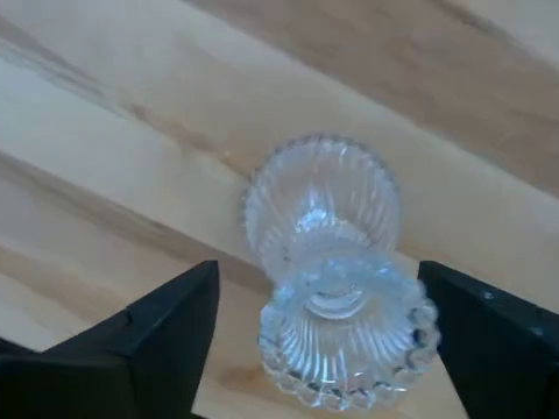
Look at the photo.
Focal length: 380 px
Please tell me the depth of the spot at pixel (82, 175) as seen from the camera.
160 millimeters
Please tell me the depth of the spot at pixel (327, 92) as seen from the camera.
143 millimeters
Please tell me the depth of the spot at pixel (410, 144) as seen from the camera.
147 millimeters
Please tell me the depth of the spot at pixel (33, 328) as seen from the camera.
185 millimeters
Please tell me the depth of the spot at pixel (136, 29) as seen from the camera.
141 millimeters
